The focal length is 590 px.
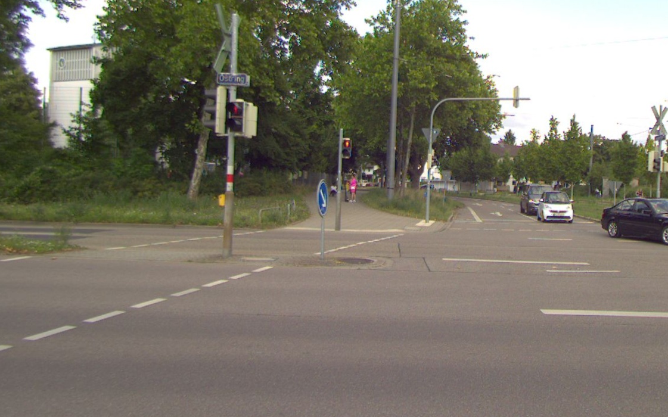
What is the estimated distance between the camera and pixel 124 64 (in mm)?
30719

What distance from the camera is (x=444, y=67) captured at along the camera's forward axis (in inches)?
1330

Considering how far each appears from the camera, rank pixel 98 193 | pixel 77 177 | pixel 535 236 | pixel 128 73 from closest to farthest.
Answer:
pixel 535 236 < pixel 98 193 < pixel 77 177 < pixel 128 73

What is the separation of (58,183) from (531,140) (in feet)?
136

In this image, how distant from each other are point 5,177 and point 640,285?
2597 centimetres

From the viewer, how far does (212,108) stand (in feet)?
36.7

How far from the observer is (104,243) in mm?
12621

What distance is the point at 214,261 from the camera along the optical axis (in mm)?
10219

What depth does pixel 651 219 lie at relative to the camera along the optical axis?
55.7ft

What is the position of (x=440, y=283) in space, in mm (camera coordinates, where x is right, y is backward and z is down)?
(1551, -8382, 1047)

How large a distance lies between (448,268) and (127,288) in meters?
4.86

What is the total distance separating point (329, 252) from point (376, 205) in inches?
710

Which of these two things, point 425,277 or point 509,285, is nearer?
point 509,285

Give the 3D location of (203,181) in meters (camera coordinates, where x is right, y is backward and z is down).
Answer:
(-6.39, -30.90, -1.33)

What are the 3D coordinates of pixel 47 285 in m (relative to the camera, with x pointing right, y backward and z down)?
(-3.51, -8.07, 0.91)

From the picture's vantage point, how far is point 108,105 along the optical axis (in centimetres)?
3188

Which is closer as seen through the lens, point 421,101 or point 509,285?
point 509,285

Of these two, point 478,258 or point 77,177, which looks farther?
point 77,177

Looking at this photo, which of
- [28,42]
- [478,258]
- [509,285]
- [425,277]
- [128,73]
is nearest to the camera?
[509,285]

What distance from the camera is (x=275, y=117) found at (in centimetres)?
4438

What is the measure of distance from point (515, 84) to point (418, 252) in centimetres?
1543

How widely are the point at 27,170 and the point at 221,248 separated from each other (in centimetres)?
1874

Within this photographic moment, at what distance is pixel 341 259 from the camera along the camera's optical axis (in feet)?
35.4
